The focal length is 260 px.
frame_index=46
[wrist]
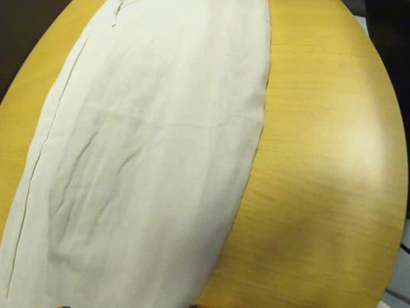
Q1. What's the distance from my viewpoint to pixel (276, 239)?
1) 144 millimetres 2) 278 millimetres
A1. 1) 144 millimetres

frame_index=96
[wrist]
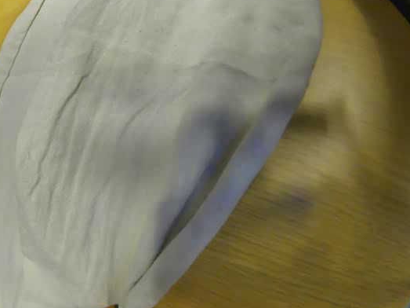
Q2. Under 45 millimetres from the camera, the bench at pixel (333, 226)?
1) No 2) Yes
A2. 1) No

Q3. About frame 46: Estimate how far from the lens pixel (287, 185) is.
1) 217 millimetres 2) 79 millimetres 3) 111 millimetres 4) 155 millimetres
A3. 4) 155 millimetres

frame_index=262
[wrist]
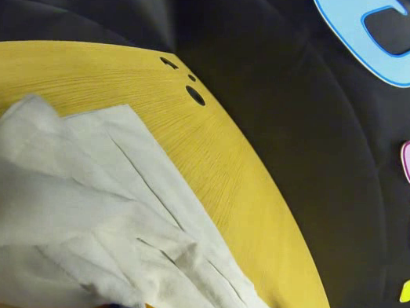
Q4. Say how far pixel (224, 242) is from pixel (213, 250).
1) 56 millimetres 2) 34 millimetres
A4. 2) 34 millimetres

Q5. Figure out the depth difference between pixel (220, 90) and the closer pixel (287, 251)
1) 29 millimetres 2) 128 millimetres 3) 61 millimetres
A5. 2) 128 millimetres

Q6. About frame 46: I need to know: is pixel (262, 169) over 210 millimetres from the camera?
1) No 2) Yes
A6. 1) No

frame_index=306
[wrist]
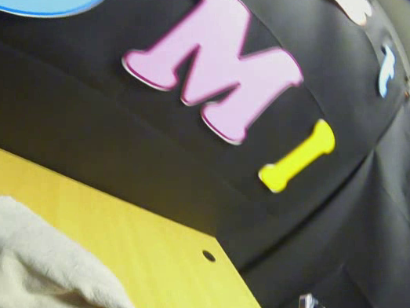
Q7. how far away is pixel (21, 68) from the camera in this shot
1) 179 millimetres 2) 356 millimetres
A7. 2) 356 millimetres

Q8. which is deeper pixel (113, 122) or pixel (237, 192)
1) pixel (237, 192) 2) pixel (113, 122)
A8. 1) pixel (237, 192)

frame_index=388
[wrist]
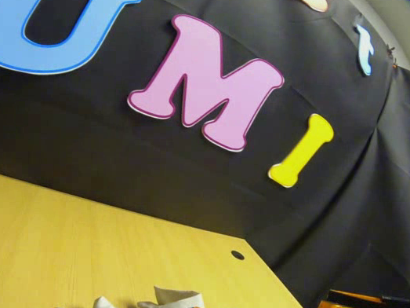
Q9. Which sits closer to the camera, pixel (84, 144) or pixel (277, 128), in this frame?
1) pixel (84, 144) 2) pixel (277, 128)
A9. 1) pixel (84, 144)

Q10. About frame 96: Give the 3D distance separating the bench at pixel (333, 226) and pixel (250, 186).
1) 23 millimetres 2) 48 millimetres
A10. 2) 48 millimetres

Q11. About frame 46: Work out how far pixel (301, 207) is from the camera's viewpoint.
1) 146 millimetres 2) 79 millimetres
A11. 1) 146 millimetres

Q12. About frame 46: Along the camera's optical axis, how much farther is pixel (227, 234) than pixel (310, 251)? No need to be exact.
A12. 25 millimetres

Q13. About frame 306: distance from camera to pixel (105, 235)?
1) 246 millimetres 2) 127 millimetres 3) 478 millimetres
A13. 3) 478 millimetres

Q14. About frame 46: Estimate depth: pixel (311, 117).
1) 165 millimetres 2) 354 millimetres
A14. 1) 165 millimetres

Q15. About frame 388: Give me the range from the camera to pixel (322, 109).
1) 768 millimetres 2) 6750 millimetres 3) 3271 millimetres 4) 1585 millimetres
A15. 1) 768 millimetres

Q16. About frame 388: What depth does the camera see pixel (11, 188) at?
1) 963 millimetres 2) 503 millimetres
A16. 2) 503 millimetres

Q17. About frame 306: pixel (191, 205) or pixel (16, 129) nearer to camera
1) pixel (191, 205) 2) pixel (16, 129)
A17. 2) pixel (16, 129)

